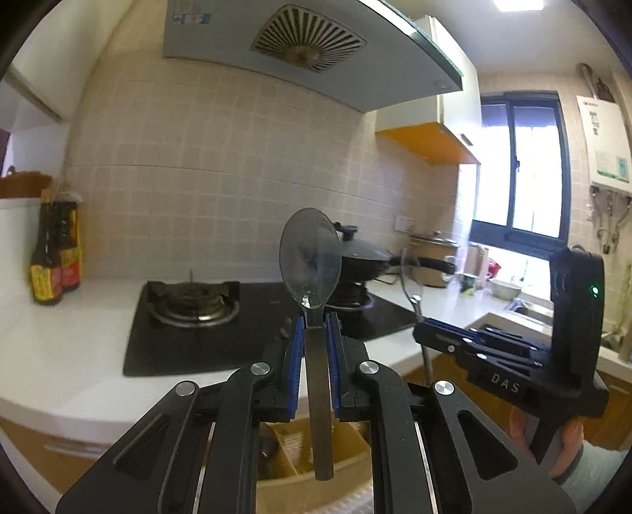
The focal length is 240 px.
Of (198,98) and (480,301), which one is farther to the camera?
(480,301)

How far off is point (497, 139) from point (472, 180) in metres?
0.433

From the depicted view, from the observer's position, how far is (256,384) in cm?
6.9

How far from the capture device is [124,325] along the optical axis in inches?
14.52

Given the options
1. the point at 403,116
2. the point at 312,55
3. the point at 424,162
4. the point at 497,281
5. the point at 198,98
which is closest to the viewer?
the point at 312,55

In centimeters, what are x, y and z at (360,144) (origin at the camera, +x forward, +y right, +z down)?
(100.3, 20.3, -53.3)

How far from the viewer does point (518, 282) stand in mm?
1078

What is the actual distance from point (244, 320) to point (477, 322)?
753mm

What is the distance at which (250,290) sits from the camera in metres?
0.697

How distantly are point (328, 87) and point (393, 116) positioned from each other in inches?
13.46

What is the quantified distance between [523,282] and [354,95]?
1.401 metres

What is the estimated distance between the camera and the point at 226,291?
557 mm

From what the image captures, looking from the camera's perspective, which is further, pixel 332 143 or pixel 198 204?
pixel 332 143

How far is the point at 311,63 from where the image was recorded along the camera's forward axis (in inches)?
22.97

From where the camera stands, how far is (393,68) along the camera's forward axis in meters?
0.582

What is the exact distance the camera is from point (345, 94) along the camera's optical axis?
82.2 centimetres

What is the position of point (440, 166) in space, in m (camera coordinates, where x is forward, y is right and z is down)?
(1.280, 0.773, -0.591)

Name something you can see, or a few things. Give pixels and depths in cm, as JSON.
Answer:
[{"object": "darker metal spoon", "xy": [310, 257], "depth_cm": 14.8}]
